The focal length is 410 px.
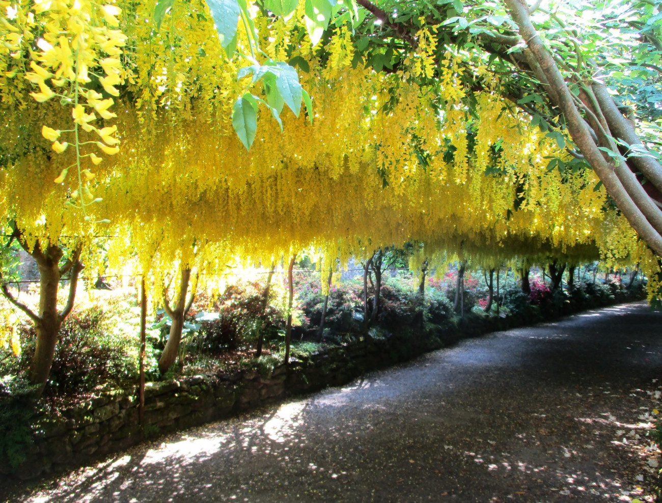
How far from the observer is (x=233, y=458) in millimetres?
3469

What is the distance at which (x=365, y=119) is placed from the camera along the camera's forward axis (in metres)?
2.08

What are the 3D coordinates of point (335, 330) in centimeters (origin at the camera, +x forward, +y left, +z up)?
(671, -7, -128)

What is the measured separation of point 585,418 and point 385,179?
3.46m

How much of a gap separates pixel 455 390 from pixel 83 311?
445 centimetres

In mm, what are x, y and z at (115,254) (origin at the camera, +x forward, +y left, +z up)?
(3223, 1674, -22)

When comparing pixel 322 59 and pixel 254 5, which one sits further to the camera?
pixel 322 59

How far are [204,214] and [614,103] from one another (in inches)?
96.5

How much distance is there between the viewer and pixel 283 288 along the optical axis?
6.41 meters

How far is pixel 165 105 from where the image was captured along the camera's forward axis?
1.96m

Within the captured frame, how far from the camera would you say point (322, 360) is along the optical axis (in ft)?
18.9

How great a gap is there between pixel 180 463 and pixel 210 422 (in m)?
1.00

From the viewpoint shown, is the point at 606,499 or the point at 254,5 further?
the point at 606,499

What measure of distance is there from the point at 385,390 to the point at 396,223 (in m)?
2.40

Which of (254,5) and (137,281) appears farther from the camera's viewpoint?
(137,281)

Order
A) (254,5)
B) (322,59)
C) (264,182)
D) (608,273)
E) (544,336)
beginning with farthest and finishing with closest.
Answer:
(608,273) > (544,336) > (264,182) > (322,59) > (254,5)

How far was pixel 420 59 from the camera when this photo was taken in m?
1.56

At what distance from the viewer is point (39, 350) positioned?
141 inches

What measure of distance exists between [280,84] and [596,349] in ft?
29.7

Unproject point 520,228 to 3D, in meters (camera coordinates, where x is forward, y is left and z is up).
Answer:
(4.78, -2.19, 0.26)

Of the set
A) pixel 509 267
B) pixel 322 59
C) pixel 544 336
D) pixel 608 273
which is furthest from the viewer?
pixel 608 273

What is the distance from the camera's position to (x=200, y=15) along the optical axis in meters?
1.16

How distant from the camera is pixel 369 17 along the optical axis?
1.51 meters
